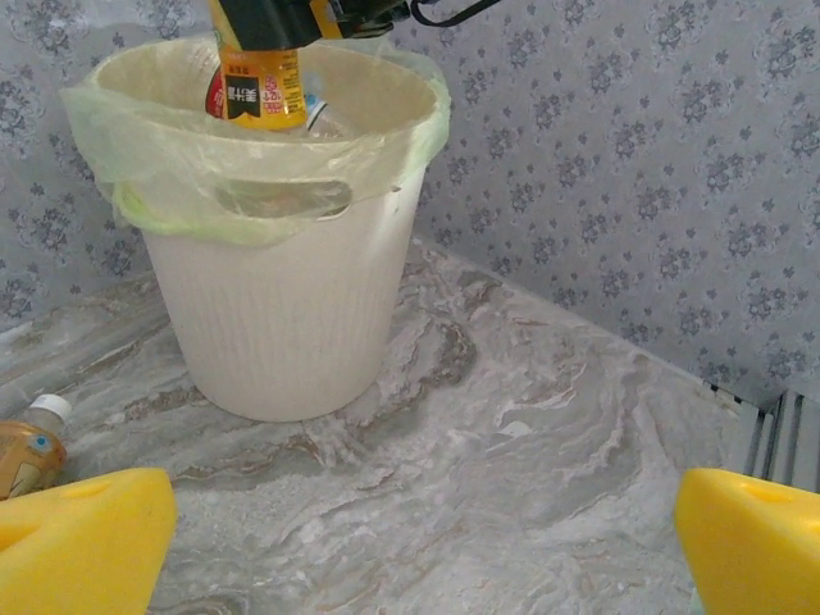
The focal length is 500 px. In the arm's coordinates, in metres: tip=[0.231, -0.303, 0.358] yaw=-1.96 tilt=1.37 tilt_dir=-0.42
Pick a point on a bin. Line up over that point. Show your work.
Bin: pixel (283, 295)
Going straight down, the gripper lands: below the picture
Gap right in the picture: about -0.087 m
Gap up in the picture: about 0.260 m
Picture right, in the arm's axes = (cos(yaw), sin(yaw)) = (cos(-1.96), sin(-1.96)) = (-0.379, -0.925)
Picture up, in the arm's axes = (-sin(yaw), cos(yaw)) = (0.925, -0.379)
Move = gap right * picture right + gap up * picture up = -0.087 * (-0.379, -0.925) + 0.260 * (0.925, -0.379) = (0.273, -0.018) m
New position = tip + move = (0.231, -0.303) + (0.273, -0.018) = (0.504, -0.321) m
Length of the move = sqrt(0.273^2 + (-0.018)^2) = 0.274 m
Lined up to begin with (within 0.02 m)? 0.274 >= 0.02, so no
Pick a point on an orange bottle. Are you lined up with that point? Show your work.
Orange bottle: pixel (259, 80)
Going straight down, the gripper lands: below the picture
Gap right in the picture: about -0.113 m
Gap up in the picture: about 0.321 m
Picture right, in the arm's axes = (cos(yaw), sin(yaw)) = (cos(-1.96), sin(-1.96)) = (-0.379, -0.925)
Picture up, in the arm's axes = (-sin(yaw), cos(yaw)) = (0.925, -0.379)
Move = gap right * picture right + gap up * picture up = -0.113 * (-0.379, -0.925) + 0.321 * (0.925, -0.379) = (0.340, -0.017) m
New position = tip + move = (0.231, -0.303) + (0.340, -0.017) = (0.571, -0.320) m
Length of the move = sqrt(0.340^2 + (-0.017)^2) = 0.340 m
Lined up (within 0.02 m)? 0.340 >= 0.02, so no
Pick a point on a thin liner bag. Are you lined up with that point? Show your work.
Thin liner bag: pixel (130, 192)
Going straight down, the gripper lands: below the picture
Gap right in the picture: about -0.183 m
Gap up in the picture: about 0.250 m
Picture right, in the arm's axes = (cos(yaw), sin(yaw)) = (cos(-1.96), sin(-1.96)) = (-0.379, -0.925)
Picture up, in the arm's axes = (-sin(yaw), cos(yaw)) = (0.925, -0.379)
Move = gap right * picture right + gap up * picture up = -0.183 * (-0.379, -0.925) + 0.250 * (0.925, -0.379) = (0.301, 0.075) m
New position = tip + move = (0.231, -0.303) + (0.301, 0.075) = (0.532, -0.228) m
Length of the move = sqrt(0.301^2 + 0.075^2) = 0.310 m
Lined up (within 0.02 m)? 0.310 >= 0.02, so no
